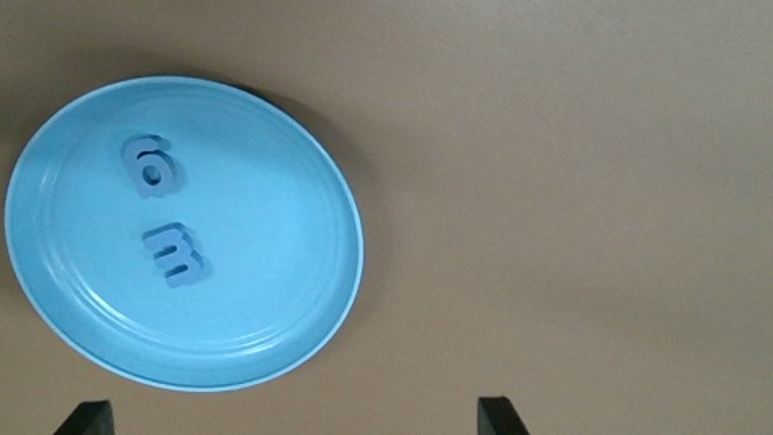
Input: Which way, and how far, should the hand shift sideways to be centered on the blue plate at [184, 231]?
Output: 0.075 meters left
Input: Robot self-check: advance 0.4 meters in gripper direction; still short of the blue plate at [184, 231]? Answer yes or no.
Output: no
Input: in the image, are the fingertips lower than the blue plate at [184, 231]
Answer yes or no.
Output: yes
